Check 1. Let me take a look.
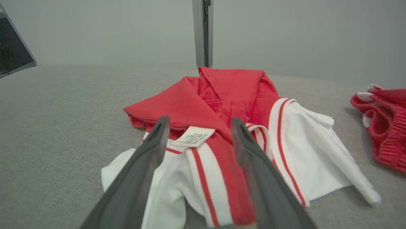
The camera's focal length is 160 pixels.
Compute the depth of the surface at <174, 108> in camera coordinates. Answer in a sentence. The surface at <174, 108> sits 19.2 centimeters from the camera.
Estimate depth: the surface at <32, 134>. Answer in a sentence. Measured from the camera, the surface at <32, 134> is 21.3 centimeters away.
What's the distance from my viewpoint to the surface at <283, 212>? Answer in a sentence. In camera coordinates, the surface at <283, 212> has a depth of 5.5 centimeters.
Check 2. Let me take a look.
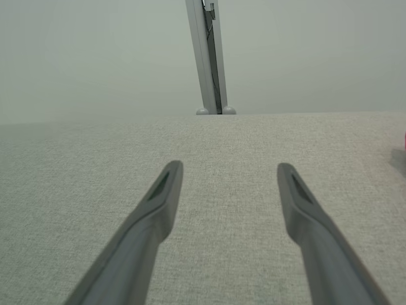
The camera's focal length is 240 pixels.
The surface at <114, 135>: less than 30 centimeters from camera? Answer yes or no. No.
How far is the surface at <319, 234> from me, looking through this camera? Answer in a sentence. The z-distance from the camera to the surface at <319, 234> is 7.0 centimeters.
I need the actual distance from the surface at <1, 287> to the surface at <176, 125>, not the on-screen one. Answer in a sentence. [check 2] The actual distance between the surface at <1, 287> and the surface at <176, 125> is close to 25.5 centimeters.
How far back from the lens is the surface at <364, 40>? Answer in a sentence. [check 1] The z-distance from the camera to the surface at <364, 40> is 46.8 centimeters.
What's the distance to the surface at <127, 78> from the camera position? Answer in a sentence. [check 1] The scene depth at the surface at <127, 78> is 34.4 centimeters.
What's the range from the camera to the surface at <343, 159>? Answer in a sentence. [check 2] The scene depth at the surface at <343, 159> is 24.4 centimeters.
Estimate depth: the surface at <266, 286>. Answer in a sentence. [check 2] In camera coordinates, the surface at <266, 286> has a depth of 15.3 centimeters.
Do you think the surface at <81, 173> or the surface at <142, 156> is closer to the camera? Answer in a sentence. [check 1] Between the surface at <81, 173> and the surface at <142, 156>, the one that comes first in depth is the surface at <142, 156>.
